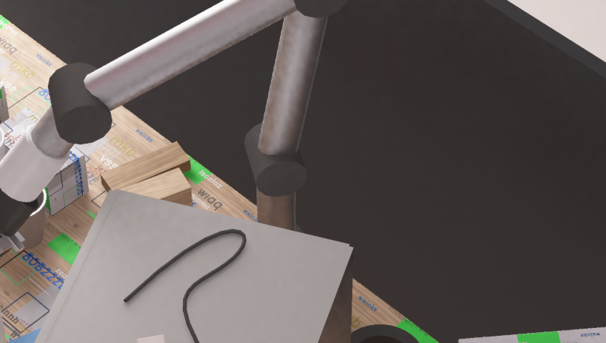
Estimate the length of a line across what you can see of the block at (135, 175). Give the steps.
Physical size ≈ 12.1 cm
Edge pixels: (105, 189), (186, 154)
Size in pixels = √((186 − 105)² + (189 − 154)²) = 88 px
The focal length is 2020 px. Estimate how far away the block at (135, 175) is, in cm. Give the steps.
Depth = focal length × physical size ÷ size in pixels = 2020 × 12.1 ÷ 88 = 277.8 cm
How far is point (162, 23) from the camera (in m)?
2.94
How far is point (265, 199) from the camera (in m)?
2.53
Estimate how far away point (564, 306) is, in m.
2.59
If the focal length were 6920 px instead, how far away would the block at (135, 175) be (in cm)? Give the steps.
Depth = focal length × physical size ÷ size in pixels = 6920 × 12.1 ÷ 88 = 951.5 cm
